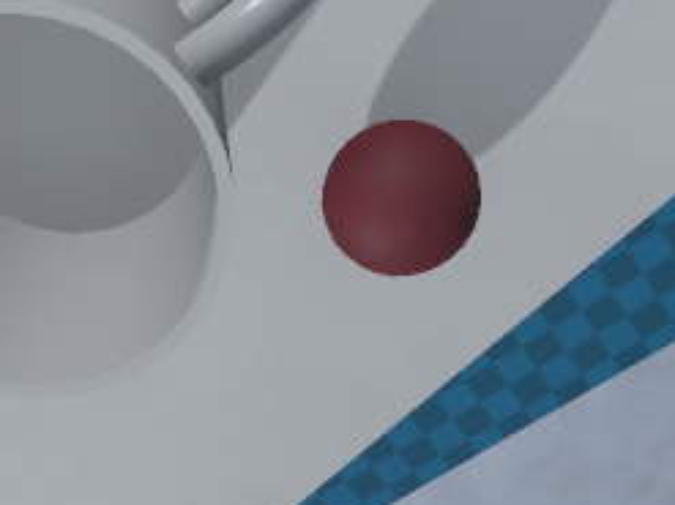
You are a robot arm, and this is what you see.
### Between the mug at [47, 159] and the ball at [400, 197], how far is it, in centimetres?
Close to 9.4 cm.

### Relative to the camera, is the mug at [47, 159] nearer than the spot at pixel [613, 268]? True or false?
true

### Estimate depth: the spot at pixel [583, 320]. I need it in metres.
Estimated at 0.308 m.

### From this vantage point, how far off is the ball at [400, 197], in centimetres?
I'd estimate 24.2 cm.

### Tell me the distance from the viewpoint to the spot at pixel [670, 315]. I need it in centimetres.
31.1 cm, roughly.

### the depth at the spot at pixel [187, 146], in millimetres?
The depth is 265 mm.

